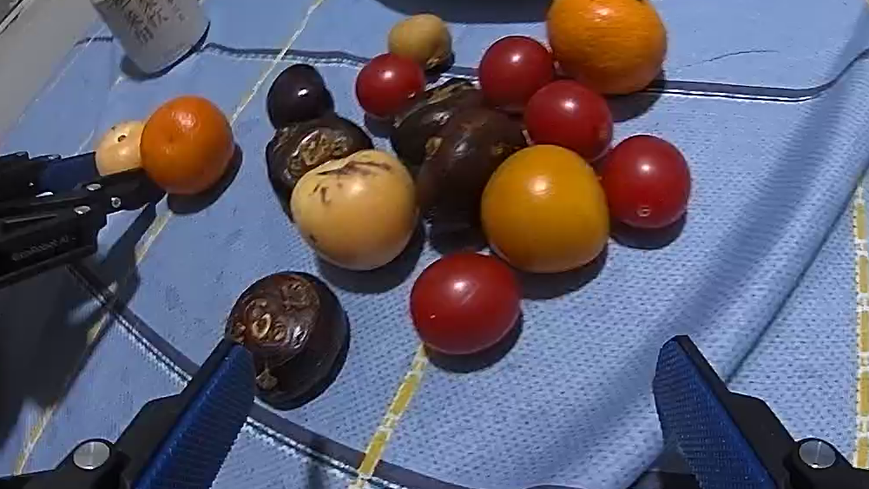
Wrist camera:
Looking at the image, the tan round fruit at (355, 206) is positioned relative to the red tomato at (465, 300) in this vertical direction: up.
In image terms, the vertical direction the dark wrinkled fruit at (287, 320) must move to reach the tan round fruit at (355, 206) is up.
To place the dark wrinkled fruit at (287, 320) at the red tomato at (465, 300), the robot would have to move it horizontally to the right in the image.
